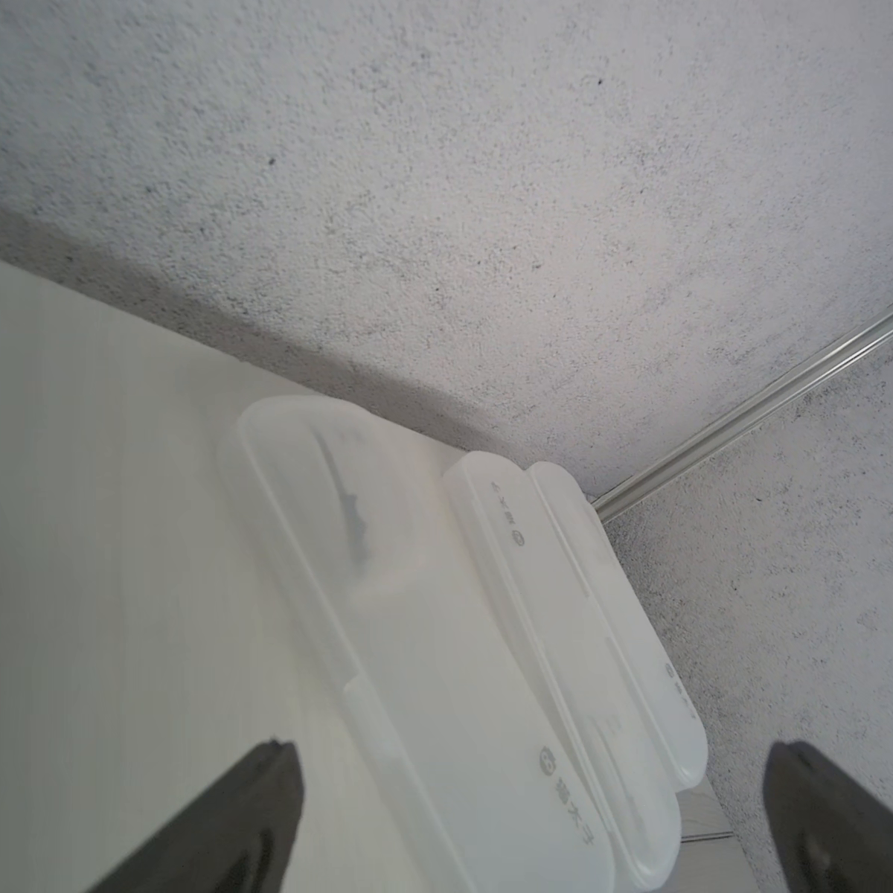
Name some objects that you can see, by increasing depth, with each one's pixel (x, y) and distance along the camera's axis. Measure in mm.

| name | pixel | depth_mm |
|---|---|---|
| white plastic case | [366, 548] | 199 |
| white plastic case | [565, 647] | 265 |
| white plastic case | [678, 732] | 317 |

